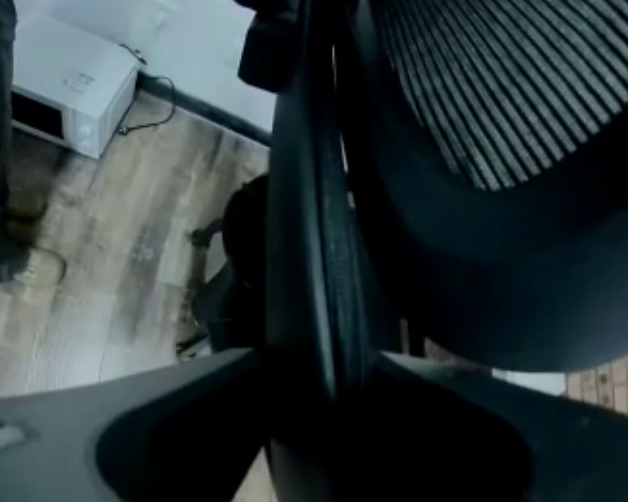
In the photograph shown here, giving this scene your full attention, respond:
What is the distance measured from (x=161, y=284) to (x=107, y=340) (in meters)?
0.252

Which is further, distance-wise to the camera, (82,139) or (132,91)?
(132,91)

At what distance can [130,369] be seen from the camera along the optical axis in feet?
2.719

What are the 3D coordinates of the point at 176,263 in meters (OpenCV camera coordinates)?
(-0.486, 0.054, 0.995)

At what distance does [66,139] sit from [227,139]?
25.85 inches

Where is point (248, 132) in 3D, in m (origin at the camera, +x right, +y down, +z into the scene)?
(-0.310, -0.546, 1.262)

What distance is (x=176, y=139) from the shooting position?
3.532 ft

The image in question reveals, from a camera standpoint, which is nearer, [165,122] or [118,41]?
[118,41]

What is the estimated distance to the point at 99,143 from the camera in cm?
79.9

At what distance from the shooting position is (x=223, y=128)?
121.9 cm

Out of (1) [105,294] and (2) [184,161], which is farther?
(2) [184,161]

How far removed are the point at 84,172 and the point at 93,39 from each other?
0.464 m

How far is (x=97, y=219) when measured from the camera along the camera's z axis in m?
0.853

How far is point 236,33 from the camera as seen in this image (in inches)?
31.71

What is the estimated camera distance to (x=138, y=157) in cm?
97.0

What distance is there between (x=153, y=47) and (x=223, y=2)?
0.329 meters

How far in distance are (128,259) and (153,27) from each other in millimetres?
806

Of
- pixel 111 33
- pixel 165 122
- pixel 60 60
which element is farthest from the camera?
pixel 165 122

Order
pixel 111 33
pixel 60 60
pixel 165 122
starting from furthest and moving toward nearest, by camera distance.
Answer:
1. pixel 165 122
2. pixel 111 33
3. pixel 60 60

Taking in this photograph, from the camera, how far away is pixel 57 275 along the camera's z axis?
74.8 centimetres

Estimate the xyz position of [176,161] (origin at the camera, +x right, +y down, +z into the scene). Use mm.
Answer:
(-552, -345, 1064)

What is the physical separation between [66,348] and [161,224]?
1.681 feet

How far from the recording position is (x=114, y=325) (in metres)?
0.831
